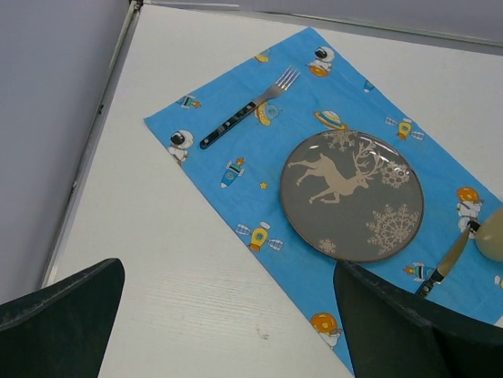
Prompt: Which way should the camera pan to push the reindeer plate near (351, 195) further from the centre of the view, left or right?
Response: left

Prompt: Should a planner that only sees the left half of the picture be able to grasp the reindeer plate near (351, 195)?
Response: no

